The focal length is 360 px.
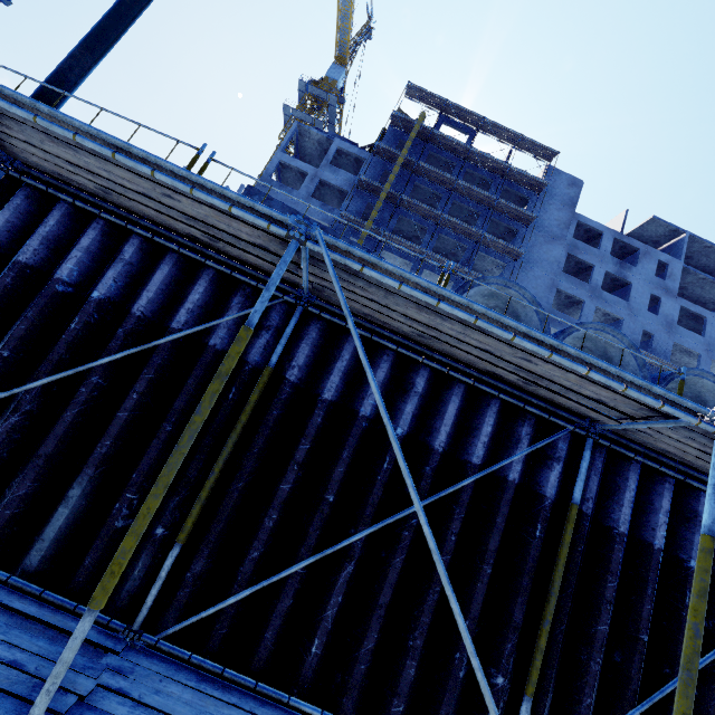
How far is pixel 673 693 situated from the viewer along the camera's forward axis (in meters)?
4.05

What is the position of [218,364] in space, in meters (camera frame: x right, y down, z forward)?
(-1.69, 0.09, 4.35)

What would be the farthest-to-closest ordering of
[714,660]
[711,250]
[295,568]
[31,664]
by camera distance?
[711,250]
[714,660]
[295,568]
[31,664]

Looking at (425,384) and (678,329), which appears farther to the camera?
(678,329)

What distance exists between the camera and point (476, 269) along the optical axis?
3631cm

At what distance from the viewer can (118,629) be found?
3449 millimetres

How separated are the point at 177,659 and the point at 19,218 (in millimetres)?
5429

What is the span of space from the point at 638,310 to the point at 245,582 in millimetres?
41150

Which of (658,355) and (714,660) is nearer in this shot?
(714,660)

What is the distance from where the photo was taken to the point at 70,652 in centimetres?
216

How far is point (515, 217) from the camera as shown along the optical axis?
3353 cm

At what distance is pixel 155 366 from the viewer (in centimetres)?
418

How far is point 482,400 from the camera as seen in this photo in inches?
183

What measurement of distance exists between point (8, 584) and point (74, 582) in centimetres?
63

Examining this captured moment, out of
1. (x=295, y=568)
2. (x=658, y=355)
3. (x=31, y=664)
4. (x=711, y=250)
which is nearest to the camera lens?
(x=31, y=664)

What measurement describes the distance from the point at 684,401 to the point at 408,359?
2726 millimetres

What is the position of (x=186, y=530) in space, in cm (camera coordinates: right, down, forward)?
(-177, 179, 370)

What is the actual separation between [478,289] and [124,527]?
5.67 metres

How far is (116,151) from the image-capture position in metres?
2.96

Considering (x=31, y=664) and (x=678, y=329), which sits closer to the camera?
(x=31, y=664)

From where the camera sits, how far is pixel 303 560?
390 centimetres

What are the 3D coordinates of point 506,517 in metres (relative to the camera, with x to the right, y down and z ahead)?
(1.79, 1.92, 4.29)

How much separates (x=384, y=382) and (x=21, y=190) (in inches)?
202
